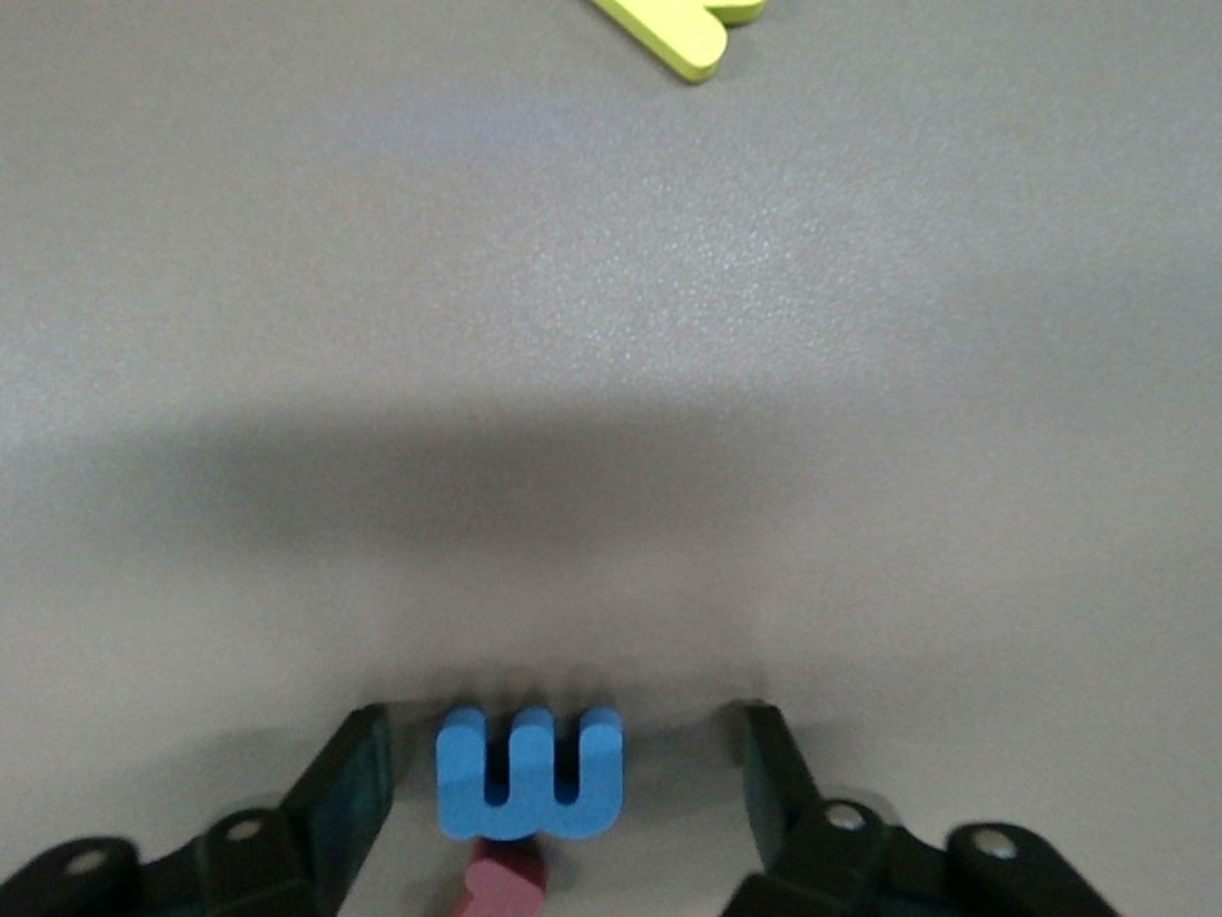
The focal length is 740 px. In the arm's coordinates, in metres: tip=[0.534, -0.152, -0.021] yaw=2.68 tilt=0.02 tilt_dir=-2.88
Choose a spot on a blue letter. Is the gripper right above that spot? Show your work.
Blue letter: pixel (531, 772)
Going straight down, the gripper lands at: (566, 730)
Gap right in the image: about -0.006 m
Gap up in the image: about 0.001 m
Image right, in the arm's axes = (cos(yaw), sin(yaw)) = (cos(2.68), sin(2.68)) = (-0.895, 0.445)
Image up, in the arm's axes = (-sin(yaw), cos(yaw)) = (-0.445, -0.895)
Move = gap right * image right + gap up * image up = -0.006 * (-0.895, 0.445) + 0.001 * (-0.445, -0.895) = (0.005, -0.004) m
Target = tip + move = (0.534, -0.152) + (0.005, -0.004) = (0.539, -0.156) m
Distance to move = sqrt(0.005^2 + (-0.004)^2) = 0.006 m
Lined up (within 0.02 m)? 0.006 < 0.02, so yes
